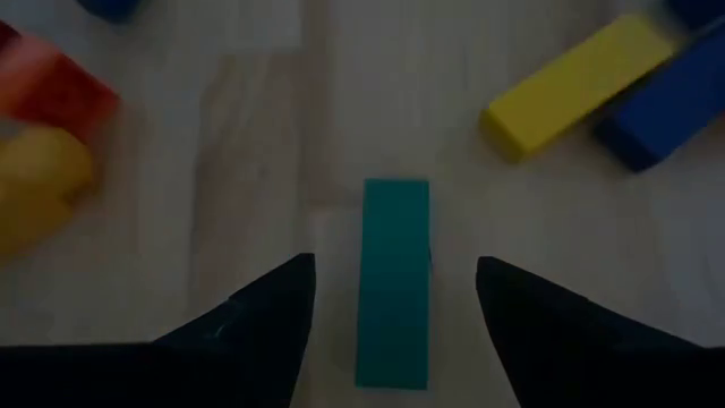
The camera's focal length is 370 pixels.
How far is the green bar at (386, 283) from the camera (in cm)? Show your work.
True size ≈ 2.3 cm
Endpoints: (359, 283), (428, 285)
Size in the image = √((428 − 359)² + (285 − 283)²) = 69 px
Distance = focal length × true size / size in the image = 370 × 2.3 / 69 = 12.3 cm
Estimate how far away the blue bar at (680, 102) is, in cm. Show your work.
True size ≈ 2.7 cm
Endpoints: (656, 72), (702, 128)
Size in the image = √((702 − 656)² + (128 − 72)²) = 72 px
Distance = focal length × true size / size in the image = 370 × 2.7 / 72 = 13.9 cm
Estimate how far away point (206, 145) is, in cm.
16.3
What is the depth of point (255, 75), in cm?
17.1
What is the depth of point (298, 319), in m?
0.087
